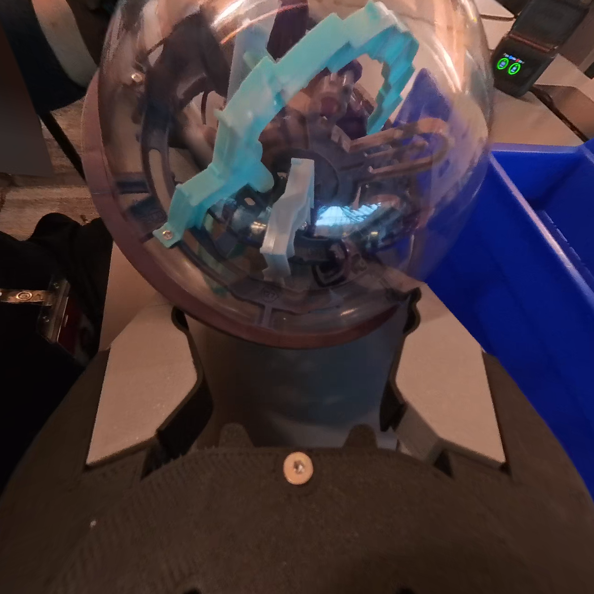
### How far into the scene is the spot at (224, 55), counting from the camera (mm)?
64 mm

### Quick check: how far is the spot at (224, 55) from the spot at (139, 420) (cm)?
9.4 cm

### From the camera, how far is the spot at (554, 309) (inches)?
3.8 in

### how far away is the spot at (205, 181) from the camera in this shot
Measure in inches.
2.7 in

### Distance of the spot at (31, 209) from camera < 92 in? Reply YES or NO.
YES

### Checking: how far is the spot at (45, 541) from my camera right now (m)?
0.043 m

